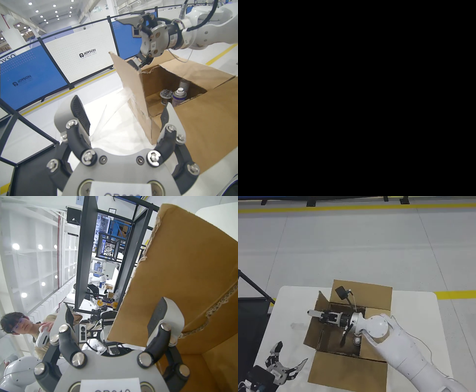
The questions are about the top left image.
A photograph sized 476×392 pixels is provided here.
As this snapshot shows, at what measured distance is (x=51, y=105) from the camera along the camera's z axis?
5.958 ft

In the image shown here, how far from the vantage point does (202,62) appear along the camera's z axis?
172.6 centimetres

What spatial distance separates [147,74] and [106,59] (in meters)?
2.187

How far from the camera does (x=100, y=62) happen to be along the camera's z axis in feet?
7.558

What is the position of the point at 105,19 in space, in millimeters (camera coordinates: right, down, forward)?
(-343, -1759, 1890)

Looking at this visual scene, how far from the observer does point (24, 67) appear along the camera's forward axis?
1.596 metres

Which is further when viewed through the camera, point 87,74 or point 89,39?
point 87,74

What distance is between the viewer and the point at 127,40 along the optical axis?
7.640 ft

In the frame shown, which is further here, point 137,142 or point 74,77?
point 74,77

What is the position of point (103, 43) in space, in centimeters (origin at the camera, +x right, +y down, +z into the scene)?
(-43.5, -131.8, 212.2)

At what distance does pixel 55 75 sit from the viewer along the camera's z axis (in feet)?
6.293

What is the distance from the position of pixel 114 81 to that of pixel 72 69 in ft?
3.463

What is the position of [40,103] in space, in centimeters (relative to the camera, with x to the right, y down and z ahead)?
(-189.6, 11.5, 200.1)

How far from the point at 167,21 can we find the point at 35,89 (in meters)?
2.607

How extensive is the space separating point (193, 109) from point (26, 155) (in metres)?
1.789

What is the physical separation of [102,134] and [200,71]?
447mm

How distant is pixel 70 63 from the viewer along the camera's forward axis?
6.488 feet

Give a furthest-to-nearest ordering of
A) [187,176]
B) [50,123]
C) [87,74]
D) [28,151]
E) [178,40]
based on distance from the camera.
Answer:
[87,74], [50,123], [28,151], [178,40], [187,176]

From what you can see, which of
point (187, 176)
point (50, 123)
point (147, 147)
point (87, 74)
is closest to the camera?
point (187, 176)

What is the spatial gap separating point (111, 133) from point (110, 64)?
2356 mm

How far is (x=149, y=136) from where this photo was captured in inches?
11.52

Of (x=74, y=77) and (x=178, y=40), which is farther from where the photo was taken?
(x=74, y=77)

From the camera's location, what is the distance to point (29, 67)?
1627 millimetres
